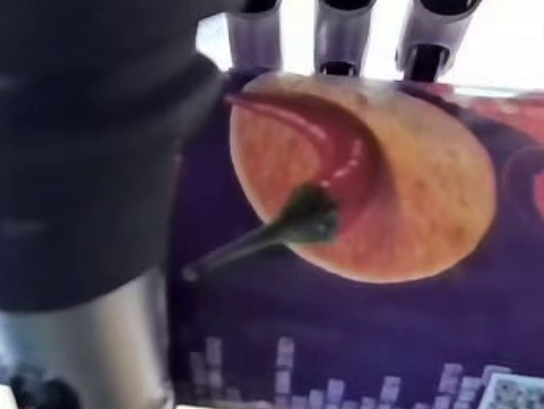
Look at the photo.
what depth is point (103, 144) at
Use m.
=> 0.052 metres
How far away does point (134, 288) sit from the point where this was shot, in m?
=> 0.067 metres
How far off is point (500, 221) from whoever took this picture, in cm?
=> 8.7 centimetres
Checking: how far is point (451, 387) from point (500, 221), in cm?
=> 3.1 centimetres
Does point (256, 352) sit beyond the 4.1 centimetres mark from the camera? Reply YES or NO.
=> YES
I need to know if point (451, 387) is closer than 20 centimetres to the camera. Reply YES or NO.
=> YES
